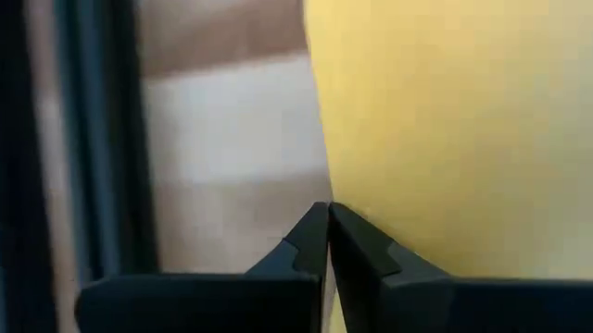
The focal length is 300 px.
**Question:** How far does the camera sit from point (97,259)?
**Answer:** I'd say 117 millimeters.

**Question:** Depth to point (160,157), please.
**Answer:** It's about 120 millimeters away.

**Question:** What distance is point (276,110) from the camera at?
**Answer:** The depth is 111 millimeters.

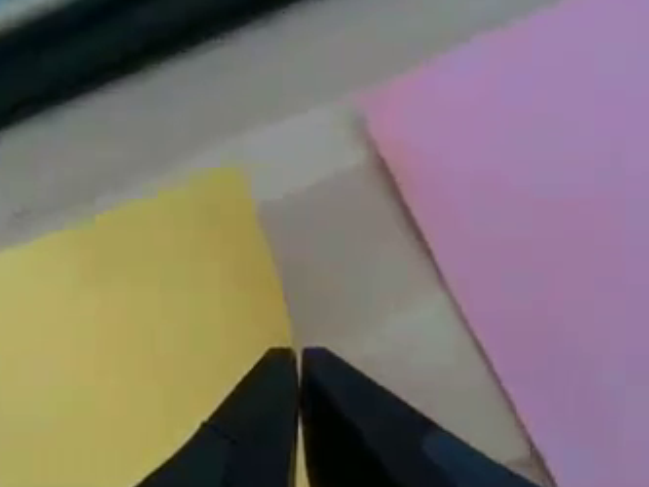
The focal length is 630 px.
**Question:** How far does the camera sit from point (379,351)?
**Answer:** I'd say 168 millimeters.

**Question:** Depth to point (529,439), please.
**Answer:** It's about 165 millimeters away.

**Question:** What distance is point (404,49) from the camera at?
**Answer:** The depth is 187 millimeters.

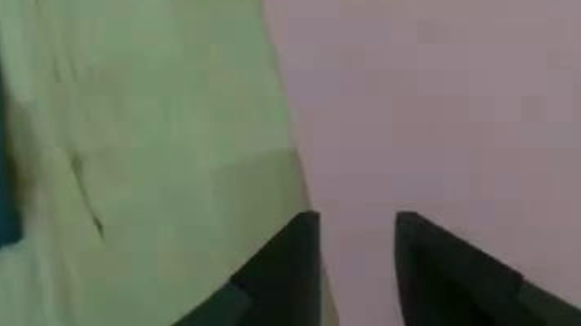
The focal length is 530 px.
**Question:** How far does the camera sit from point (38,252)?
**Answer:** I'd say 144 millimeters.

**Question:** Depth to point (343,253), please.
**Answer:** It's about 136 millimeters away.

**Question:** What distance is point (367,70) from the camera at?
**Answer:** The depth is 141 millimeters.

